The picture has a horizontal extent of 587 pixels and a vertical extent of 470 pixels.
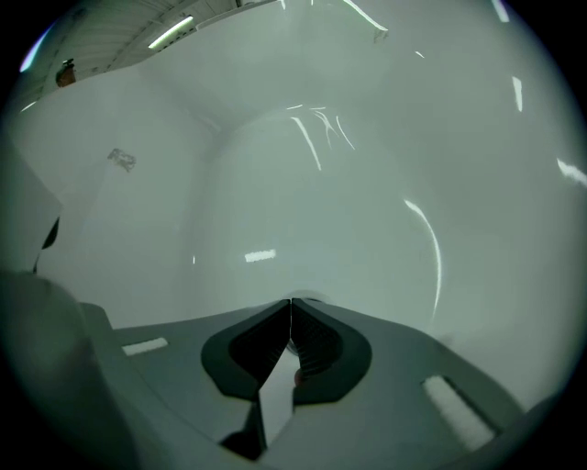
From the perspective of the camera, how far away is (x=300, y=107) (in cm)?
39.6

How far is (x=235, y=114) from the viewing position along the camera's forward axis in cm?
46.2

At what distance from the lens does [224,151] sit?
1.351ft

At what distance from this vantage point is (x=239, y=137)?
1.443 feet

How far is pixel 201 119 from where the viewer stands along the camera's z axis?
15.01 inches

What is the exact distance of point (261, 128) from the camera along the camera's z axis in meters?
0.425

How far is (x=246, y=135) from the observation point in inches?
17.14

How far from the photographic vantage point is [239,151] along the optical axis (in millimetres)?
396

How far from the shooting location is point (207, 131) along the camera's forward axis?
40.4 centimetres

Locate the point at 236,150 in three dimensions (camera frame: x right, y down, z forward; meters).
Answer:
(-0.192, -0.275, 0.406)
